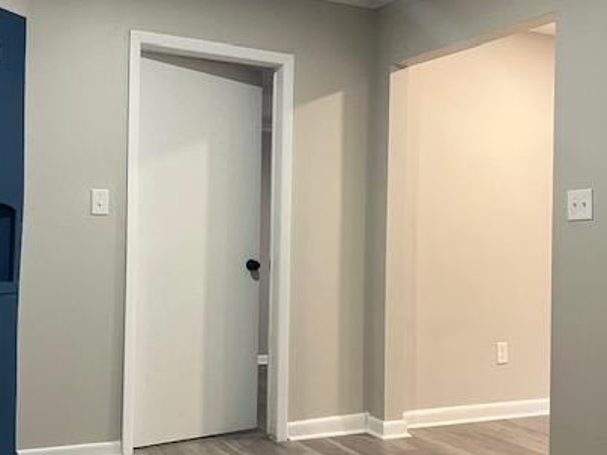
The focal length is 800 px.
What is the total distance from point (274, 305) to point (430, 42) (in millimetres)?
1567

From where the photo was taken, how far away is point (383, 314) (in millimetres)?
4318

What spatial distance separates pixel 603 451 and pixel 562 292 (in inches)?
24.1

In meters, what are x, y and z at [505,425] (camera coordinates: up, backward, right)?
(-1.15, -4.65, 1.17)

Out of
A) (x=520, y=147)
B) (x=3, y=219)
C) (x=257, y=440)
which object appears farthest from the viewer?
(x=520, y=147)

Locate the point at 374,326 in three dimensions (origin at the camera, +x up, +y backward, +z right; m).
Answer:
(-0.54, -4.38, 0.39)

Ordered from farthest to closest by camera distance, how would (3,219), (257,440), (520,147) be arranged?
(520,147) > (257,440) > (3,219)

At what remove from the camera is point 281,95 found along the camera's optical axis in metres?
4.21

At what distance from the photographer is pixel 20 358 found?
3.53m

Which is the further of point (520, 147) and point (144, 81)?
point (520, 147)

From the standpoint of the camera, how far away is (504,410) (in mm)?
4830

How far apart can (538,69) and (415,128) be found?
1.03m

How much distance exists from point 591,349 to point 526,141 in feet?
7.14

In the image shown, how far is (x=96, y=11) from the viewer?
3.72 m

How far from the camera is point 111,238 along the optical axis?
3.73 m

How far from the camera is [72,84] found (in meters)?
3.66

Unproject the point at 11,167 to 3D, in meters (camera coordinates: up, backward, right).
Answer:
(0.26, -3.46, -1.28)

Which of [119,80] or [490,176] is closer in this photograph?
[119,80]

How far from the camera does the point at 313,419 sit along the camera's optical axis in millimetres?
4259

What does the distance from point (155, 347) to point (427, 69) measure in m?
2.20

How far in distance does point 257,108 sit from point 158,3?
80 cm

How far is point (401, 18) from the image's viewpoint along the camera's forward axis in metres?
4.27

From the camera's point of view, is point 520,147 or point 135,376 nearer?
point 135,376
